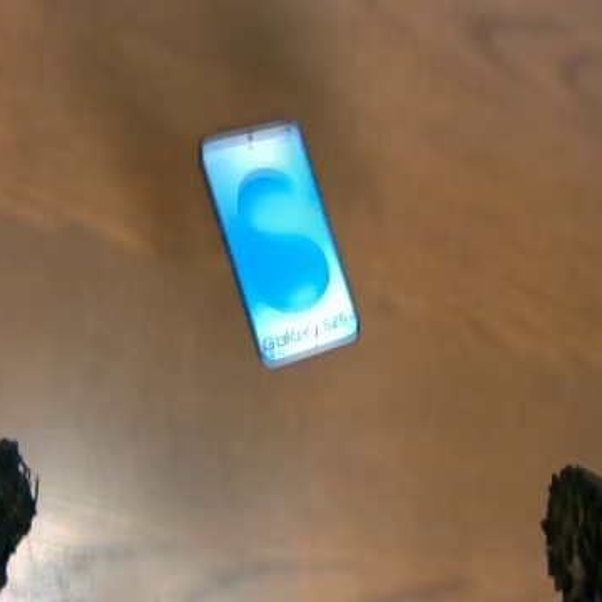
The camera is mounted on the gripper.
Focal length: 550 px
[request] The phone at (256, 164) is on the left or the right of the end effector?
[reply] Left, as far as I can tell.
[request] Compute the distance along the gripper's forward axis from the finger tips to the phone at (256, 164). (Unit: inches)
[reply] 12.2 inches ahead.
